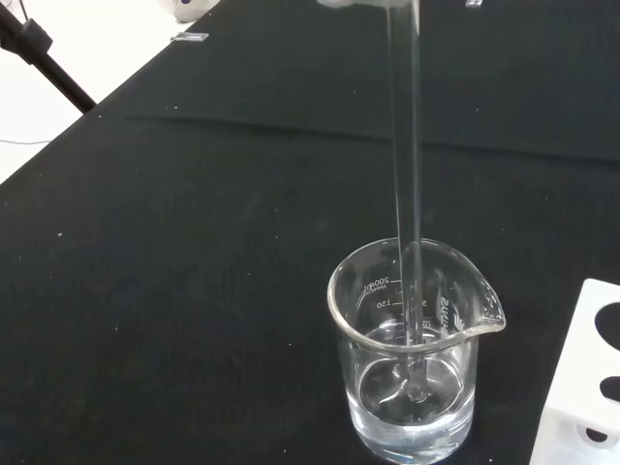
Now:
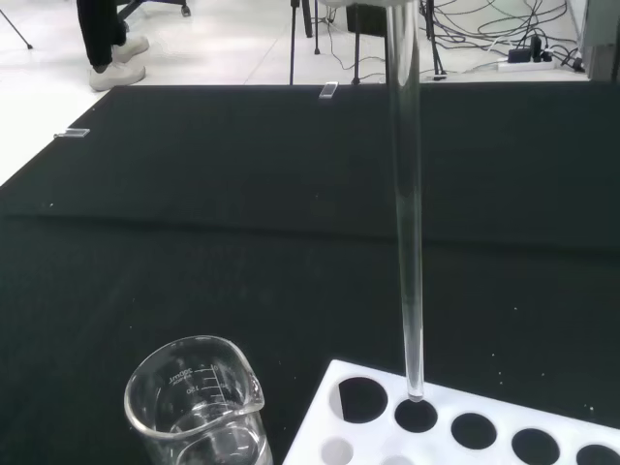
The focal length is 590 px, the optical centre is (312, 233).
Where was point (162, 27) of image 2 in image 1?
out of view
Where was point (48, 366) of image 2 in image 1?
[191, 272]
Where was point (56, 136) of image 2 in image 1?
[173, 39]
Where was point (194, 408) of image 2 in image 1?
[382, 325]
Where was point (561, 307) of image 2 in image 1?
out of view
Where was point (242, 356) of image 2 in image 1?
[474, 267]
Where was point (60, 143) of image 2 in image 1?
[177, 48]
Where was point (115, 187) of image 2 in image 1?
[243, 92]
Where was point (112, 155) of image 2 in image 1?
[236, 60]
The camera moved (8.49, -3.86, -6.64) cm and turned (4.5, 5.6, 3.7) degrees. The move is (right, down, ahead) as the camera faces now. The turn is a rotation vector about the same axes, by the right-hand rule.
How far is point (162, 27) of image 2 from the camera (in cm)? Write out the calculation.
Match in image 1: out of view, so can't triangulate
Depth by eye ~ 337.2 cm
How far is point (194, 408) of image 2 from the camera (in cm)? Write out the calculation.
Match in image 1: (382, 325)
Lens distortion: small
Corrected for the turn = (382, 325) rotated by (-4.5, -5.6, -3.7) degrees = (332, 369)
Shift in x = 332 - 194 = 138 px
Pixels from centre = 332 - 312 = 20 px
Depth = (focal length * move right - pixels from centre * move ahead) / shift = (590 * 8.49 - 20 * (-6.64)) / 138 = (5009.1 - (-132.8)) / 138 = 5141.9 / 138 = 37.3 cm
